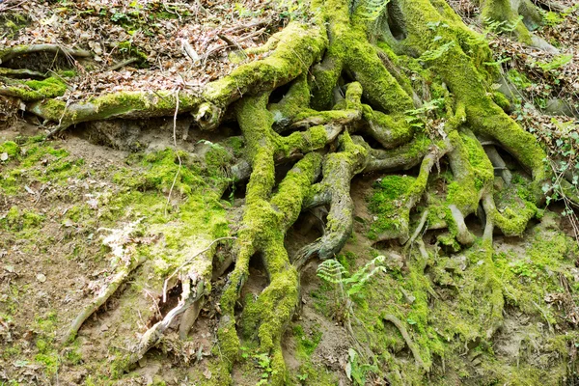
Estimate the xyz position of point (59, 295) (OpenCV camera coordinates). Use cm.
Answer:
(-187, 84, 384)

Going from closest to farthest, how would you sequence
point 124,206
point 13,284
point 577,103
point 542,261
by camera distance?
point 13,284, point 124,206, point 542,261, point 577,103

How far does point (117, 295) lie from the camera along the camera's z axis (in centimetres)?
393

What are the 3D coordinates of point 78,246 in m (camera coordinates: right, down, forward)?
(-1.89, 0.48, 4.23)

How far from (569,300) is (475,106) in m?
3.28

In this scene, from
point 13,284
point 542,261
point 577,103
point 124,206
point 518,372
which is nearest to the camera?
point 13,284

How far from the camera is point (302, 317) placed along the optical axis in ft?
15.4

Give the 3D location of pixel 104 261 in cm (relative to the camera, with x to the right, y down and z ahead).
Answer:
(-162, 60, 413)

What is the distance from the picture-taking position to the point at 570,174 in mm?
7375

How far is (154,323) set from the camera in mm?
3744

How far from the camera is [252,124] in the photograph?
5.55 meters

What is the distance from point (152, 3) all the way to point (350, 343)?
20.5 feet

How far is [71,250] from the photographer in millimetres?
4199

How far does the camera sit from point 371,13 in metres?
7.69

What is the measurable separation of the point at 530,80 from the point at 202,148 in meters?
6.83

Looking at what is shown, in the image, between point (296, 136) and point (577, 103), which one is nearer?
point (296, 136)

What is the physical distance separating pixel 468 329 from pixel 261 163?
3181 millimetres

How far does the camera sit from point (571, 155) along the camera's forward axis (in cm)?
732

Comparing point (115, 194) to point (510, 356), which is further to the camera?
point (510, 356)

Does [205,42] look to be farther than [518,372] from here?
Yes

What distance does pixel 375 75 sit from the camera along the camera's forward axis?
23.3ft

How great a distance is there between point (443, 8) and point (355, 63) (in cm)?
285

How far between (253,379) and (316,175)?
2.62 metres
